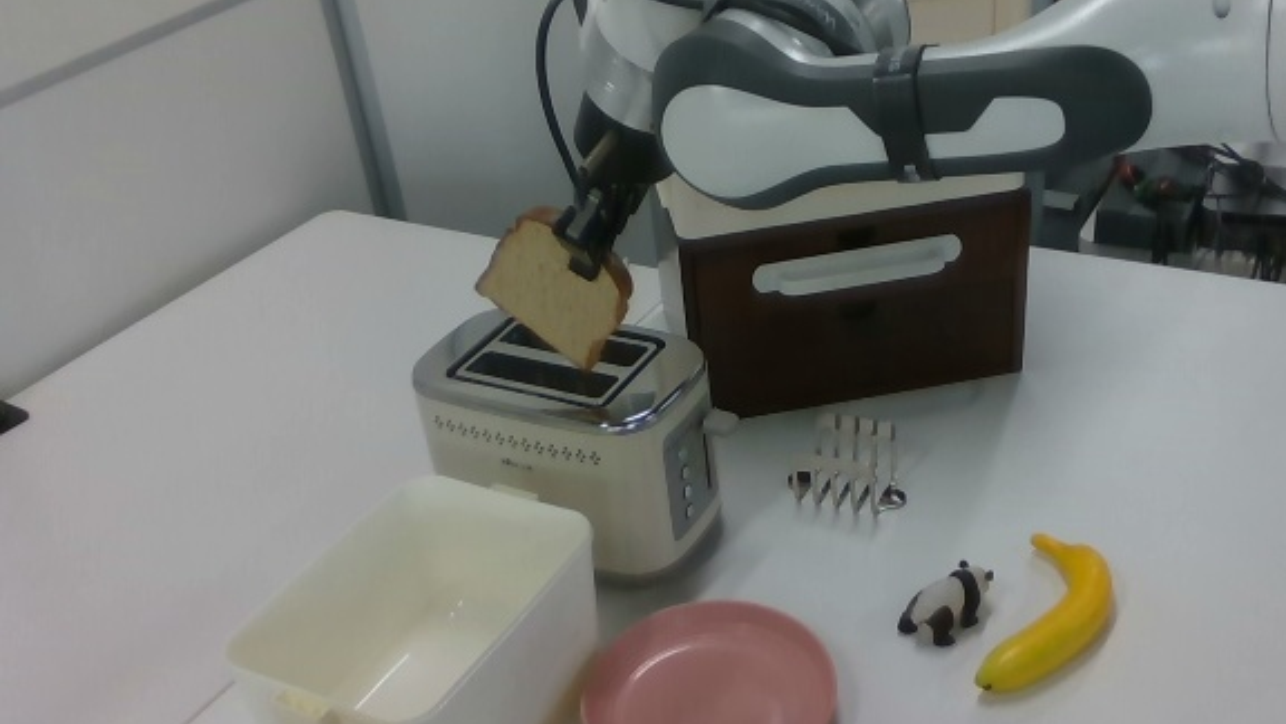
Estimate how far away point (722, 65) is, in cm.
69.0
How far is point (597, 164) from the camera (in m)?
0.891
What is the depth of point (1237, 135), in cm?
65.2
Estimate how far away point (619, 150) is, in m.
0.875
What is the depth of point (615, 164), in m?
0.884
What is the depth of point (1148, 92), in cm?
63.0
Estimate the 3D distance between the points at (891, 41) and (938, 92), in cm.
12.7
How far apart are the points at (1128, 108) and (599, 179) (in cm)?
38.0
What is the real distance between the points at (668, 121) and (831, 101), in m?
0.092
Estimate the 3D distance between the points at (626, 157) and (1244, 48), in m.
0.396
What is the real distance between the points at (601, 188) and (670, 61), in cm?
19.9
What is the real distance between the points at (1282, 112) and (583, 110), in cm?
43.5
